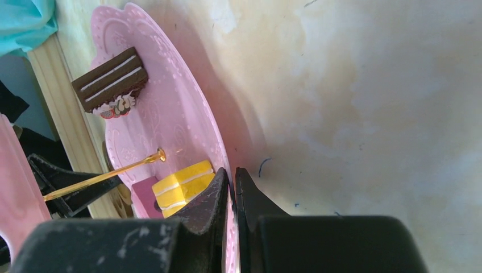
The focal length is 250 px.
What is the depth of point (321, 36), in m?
0.093
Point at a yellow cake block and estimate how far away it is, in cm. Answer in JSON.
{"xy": [176, 190], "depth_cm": 16.5}
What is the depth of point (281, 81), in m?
0.113
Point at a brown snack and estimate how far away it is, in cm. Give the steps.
Position in the image: (117, 78)
Edge pixels: (80, 100), (143, 67)
Span in pixels = sqrt((143 - 80)^2 + (100 - 67)^2) = 71 px
Real span ≈ 6.0 cm
Distance from the camera = focal length * real span / span in pixels = 250 * 6.0 / 71 = 21.1 cm
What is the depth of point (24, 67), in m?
0.472
